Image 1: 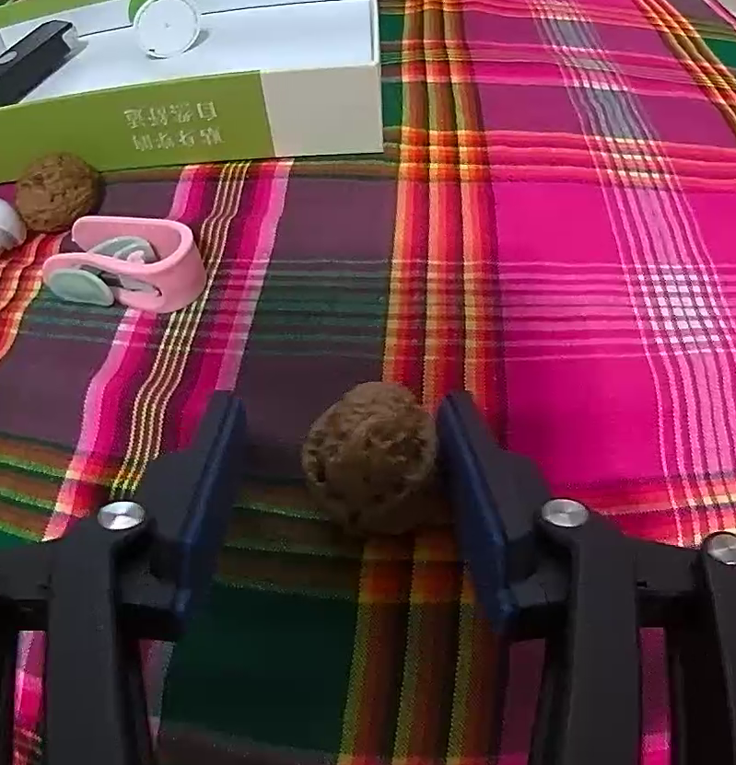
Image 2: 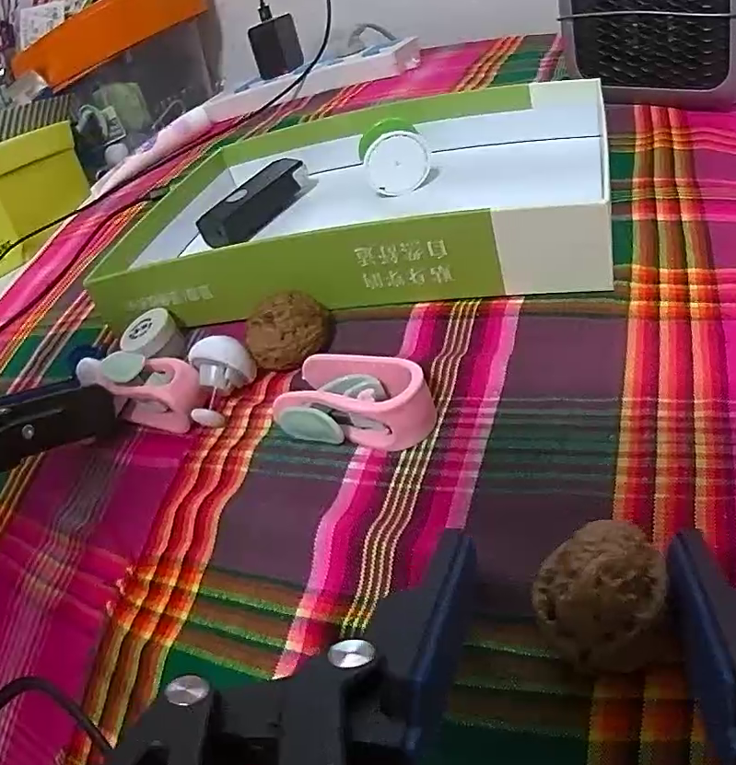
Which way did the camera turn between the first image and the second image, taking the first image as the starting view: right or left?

left

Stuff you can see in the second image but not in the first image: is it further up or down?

up

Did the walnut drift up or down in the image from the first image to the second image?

down

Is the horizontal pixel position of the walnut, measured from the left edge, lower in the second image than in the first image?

no

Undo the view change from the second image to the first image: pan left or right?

left

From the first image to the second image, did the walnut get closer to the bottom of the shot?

yes

